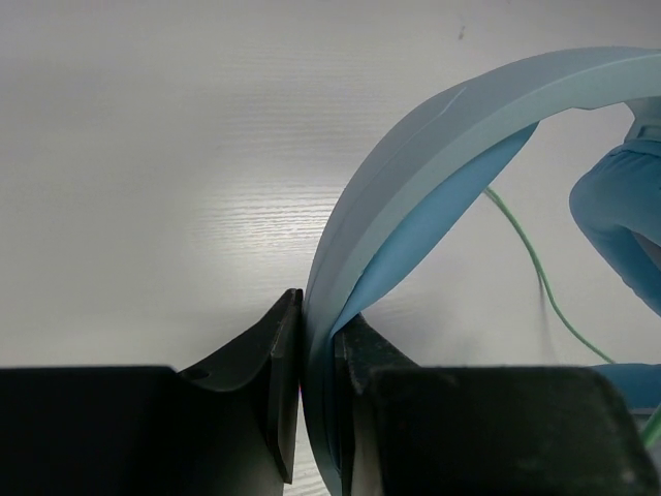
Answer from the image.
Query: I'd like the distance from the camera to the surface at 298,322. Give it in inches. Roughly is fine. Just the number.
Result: 5
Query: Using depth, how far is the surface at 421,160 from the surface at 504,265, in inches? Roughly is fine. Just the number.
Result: 11
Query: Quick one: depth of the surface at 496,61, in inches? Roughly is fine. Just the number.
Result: 16
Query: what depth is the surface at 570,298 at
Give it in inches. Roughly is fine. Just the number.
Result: 15
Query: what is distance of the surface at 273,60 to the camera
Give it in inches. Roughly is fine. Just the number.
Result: 13
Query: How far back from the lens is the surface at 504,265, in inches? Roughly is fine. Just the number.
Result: 14
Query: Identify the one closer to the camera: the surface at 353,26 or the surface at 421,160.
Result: surface at 421,160
